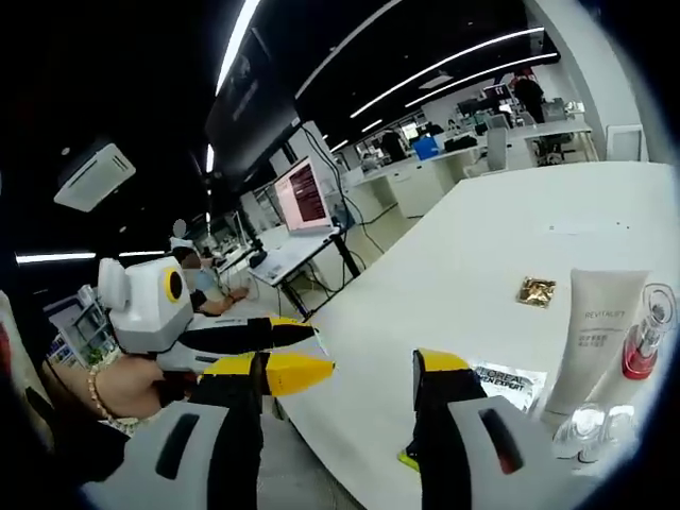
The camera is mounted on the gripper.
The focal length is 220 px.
Depth reading at the table @ (468, 255)?
Around 0.453 m.
How much larger is the depth of the spot at (245, 145) than that of the spot at (242, 95)?
Around 0.131 m, I think.
Where along the depth axis is the spot at (249, 197), counting from the camera?
Roughly 5.351 m from the viewpoint.
Measure the straight-line distance from the spot at (464, 358) to the spot at (249, 197).
They're about 5.883 m apart.
